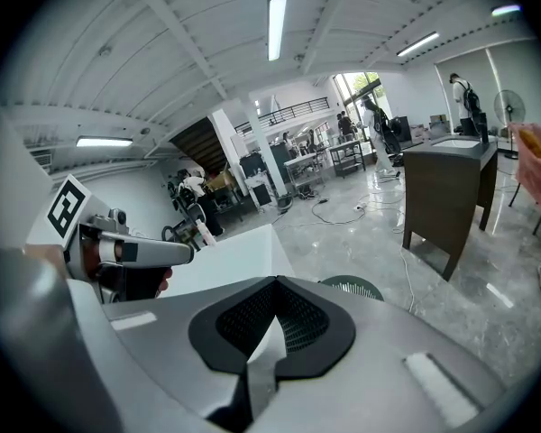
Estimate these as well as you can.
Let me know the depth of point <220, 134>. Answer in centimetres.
285.8 centimetres
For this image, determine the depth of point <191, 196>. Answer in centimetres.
231.2 centimetres
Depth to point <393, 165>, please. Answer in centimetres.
224.3 centimetres
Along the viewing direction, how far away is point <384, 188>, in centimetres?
165.2 centimetres
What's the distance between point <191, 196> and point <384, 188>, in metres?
3.235 metres
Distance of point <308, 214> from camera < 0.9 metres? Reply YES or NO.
NO
